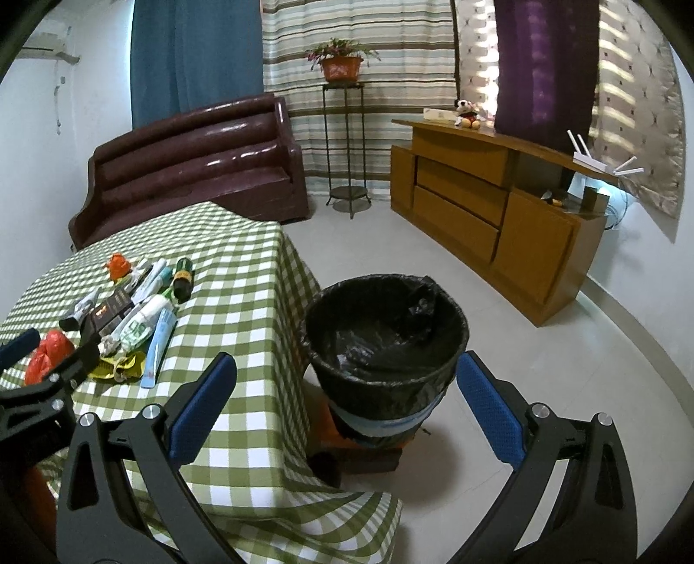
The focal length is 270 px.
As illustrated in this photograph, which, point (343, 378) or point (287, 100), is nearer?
point (343, 378)

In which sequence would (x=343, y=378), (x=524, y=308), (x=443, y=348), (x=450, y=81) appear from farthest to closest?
1. (x=450, y=81)
2. (x=524, y=308)
3. (x=443, y=348)
4. (x=343, y=378)

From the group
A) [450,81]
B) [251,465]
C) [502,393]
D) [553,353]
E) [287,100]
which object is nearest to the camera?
[502,393]

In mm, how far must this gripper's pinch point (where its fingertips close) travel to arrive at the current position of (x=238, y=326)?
150

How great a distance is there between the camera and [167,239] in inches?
17.54

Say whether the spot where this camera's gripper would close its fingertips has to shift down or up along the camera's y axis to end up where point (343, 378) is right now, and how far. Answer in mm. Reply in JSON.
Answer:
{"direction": "down", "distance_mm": 67}

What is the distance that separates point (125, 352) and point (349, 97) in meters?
2.037

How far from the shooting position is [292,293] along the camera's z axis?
45.9 centimetres

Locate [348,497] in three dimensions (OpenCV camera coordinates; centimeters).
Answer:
(0.1, 23.4, 21.9)

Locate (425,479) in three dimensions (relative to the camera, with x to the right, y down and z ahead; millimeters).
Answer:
(207, 527, 545)

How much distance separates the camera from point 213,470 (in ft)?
0.409

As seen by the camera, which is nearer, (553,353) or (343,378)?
(343,378)

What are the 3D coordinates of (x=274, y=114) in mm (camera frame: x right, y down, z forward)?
(-599, -1362, 1840)

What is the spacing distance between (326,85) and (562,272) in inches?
67.81

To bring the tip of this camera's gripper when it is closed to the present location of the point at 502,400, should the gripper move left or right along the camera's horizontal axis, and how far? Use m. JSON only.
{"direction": "right", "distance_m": 0.051}

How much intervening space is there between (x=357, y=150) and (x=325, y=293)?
1783 mm

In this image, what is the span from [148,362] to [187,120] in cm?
223.6

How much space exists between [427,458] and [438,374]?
20.66 inches

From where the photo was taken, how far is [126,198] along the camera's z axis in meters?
1.517

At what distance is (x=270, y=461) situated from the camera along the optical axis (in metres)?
0.137

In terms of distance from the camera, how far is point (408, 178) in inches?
61.73

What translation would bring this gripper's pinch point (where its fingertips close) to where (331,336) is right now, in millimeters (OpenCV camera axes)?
(-26, 51, 281)

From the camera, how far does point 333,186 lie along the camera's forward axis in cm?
207.2

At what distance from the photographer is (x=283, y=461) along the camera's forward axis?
0.142 metres

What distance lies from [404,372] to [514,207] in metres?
0.899

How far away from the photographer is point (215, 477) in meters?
0.121

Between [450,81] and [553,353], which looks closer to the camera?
[553,353]
